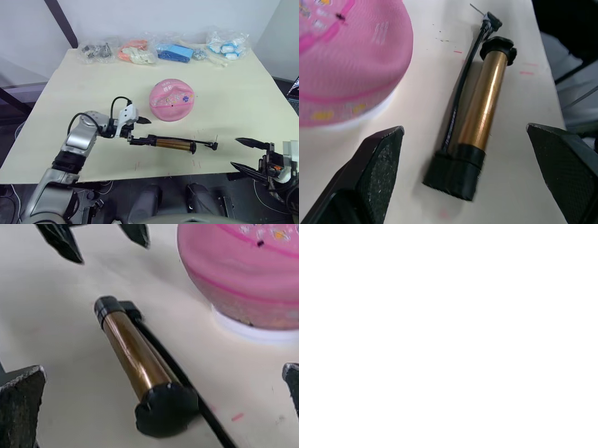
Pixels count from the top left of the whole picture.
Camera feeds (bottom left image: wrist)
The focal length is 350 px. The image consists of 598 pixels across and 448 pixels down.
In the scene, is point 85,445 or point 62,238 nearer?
point 85,445

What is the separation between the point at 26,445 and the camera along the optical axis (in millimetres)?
82

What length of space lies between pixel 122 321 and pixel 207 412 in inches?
4.50

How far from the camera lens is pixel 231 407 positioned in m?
0.256

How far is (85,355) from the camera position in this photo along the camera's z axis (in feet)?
1.060

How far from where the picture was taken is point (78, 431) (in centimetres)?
24.8

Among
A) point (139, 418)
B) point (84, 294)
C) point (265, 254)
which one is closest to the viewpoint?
point (139, 418)

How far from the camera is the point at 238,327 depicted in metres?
0.331

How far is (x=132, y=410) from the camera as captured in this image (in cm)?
26.1

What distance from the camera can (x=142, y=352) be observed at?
10.75 inches

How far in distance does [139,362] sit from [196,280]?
0.102 m

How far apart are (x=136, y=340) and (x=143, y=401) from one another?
6.8cm

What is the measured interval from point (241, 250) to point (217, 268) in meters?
0.032

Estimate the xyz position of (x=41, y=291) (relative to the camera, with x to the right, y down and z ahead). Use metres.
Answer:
(-0.135, -0.056, 0.441)

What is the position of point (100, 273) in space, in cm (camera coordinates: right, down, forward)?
(-6.5, -8.4, 47.1)

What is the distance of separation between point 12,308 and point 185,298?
0.205m

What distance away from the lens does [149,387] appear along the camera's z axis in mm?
240

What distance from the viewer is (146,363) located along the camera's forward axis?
0.260m

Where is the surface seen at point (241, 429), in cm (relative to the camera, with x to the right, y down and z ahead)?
(6.2, 6.4, 23.9)

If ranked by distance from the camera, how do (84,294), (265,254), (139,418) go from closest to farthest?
(139,418) < (265,254) < (84,294)

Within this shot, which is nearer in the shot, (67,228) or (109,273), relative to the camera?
(67,228)

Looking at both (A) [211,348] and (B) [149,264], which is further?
(B) [149,264]

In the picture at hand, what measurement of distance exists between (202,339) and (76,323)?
13.4cm
